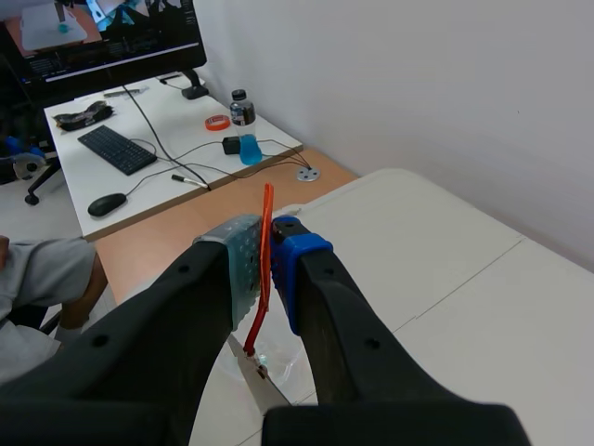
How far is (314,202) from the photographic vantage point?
62.8 centimetres

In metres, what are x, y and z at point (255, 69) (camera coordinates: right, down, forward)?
(-0.164, -0.537, 1.279)

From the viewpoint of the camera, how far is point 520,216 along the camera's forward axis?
663 millimetres

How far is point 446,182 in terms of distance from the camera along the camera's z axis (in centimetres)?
78.0

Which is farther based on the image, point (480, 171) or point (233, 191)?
point (233, 191)

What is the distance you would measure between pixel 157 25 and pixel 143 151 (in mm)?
445

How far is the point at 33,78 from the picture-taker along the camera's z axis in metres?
1.16

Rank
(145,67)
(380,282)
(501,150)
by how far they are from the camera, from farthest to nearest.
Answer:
(145,67) → (501,150) → (380,282)

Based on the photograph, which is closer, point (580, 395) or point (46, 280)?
point (580, 395)

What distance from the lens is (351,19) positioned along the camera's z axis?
80.1 cm

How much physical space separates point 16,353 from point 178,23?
1139 millimetres

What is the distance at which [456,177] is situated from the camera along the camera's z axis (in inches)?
29.56

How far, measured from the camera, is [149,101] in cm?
160.4

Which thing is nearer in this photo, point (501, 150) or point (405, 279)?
point (405, 279)

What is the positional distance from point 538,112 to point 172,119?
4.194 ft

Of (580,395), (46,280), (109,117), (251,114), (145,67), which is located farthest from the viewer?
(109,117)

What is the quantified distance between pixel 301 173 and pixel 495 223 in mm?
639

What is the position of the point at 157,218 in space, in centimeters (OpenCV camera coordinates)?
(-39.6, -0.6, 99.1)

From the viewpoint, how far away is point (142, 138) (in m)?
1.34

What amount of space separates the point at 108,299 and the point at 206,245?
1873mm

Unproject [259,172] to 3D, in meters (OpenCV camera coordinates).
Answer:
(-0.131, -0.150, 1.121)

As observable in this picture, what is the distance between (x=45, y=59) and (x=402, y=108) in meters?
1.13

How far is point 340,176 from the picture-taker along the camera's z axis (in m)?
1.07
